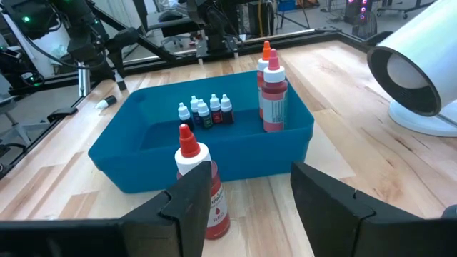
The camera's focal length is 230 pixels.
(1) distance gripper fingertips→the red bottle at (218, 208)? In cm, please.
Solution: 11.1
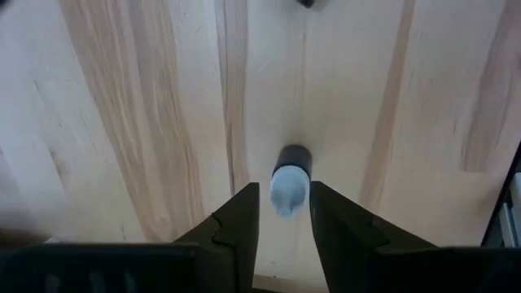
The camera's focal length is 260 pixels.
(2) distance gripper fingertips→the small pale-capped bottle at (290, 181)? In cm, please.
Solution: 0.6
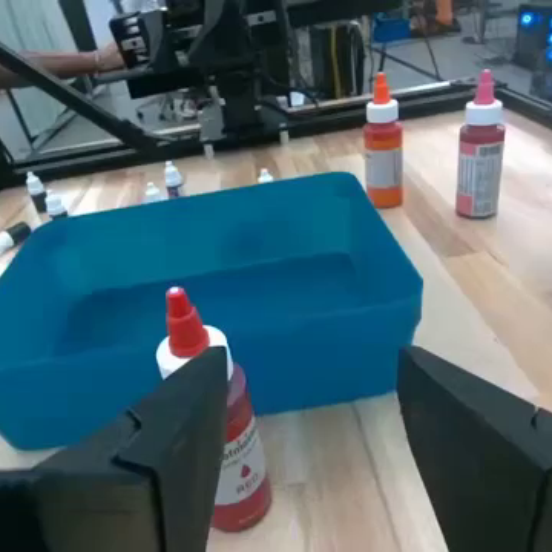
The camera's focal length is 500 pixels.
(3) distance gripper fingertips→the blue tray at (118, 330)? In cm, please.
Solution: 29.0
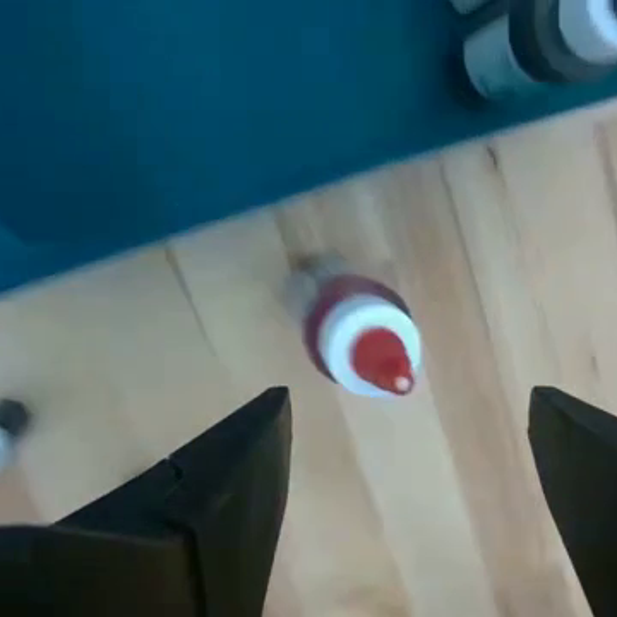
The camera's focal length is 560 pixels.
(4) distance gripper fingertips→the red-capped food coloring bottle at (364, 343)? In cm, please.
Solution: 4.5
